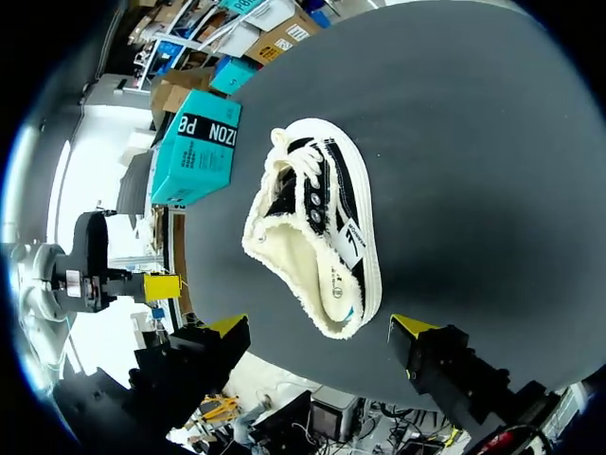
Operator: Does a 0.3 m opening suffice to grasp the sneaker located at (313,227) across its width?
Robot: yes
